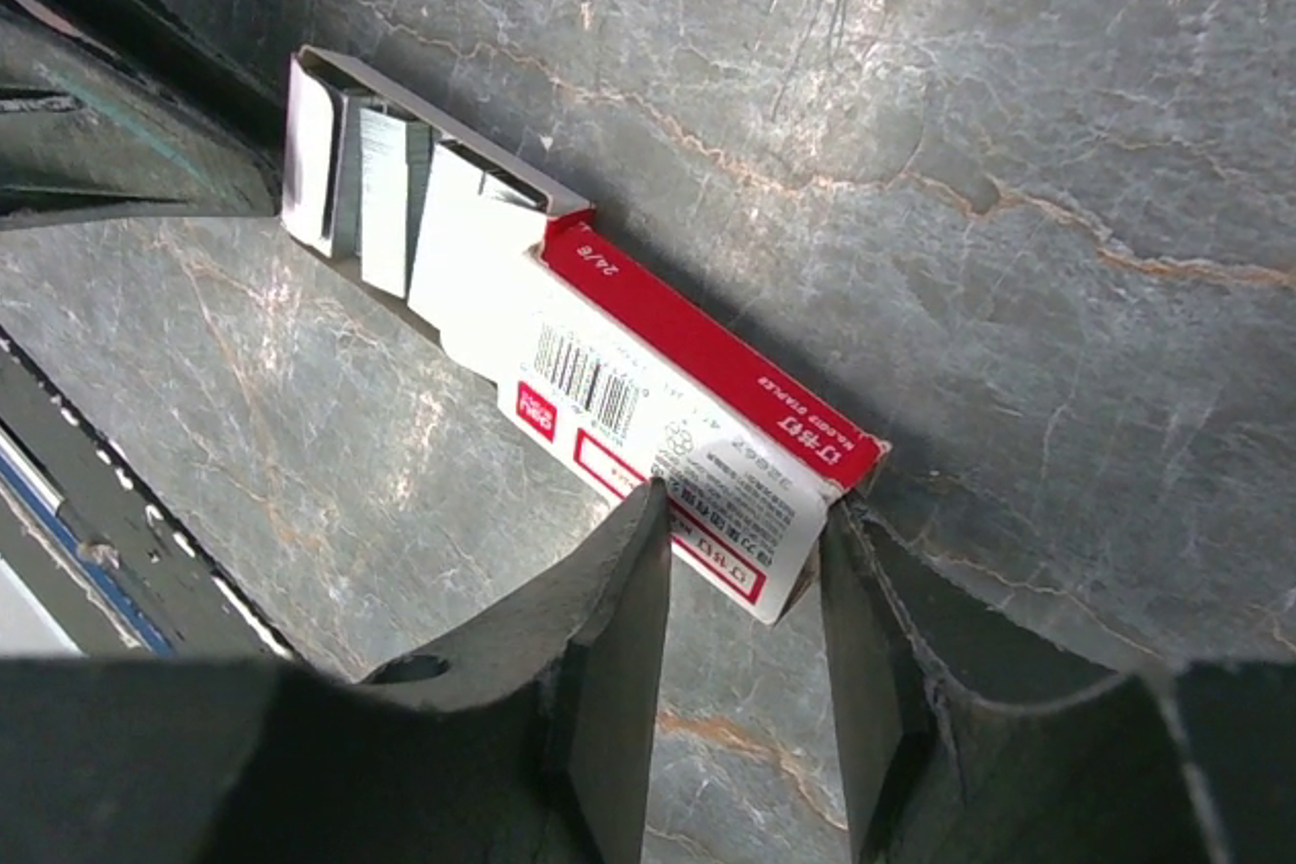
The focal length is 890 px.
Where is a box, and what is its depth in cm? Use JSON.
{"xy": [639, 392], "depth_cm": 14.4}
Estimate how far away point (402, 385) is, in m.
0.206
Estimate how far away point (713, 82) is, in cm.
14.2
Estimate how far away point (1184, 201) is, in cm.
11.4
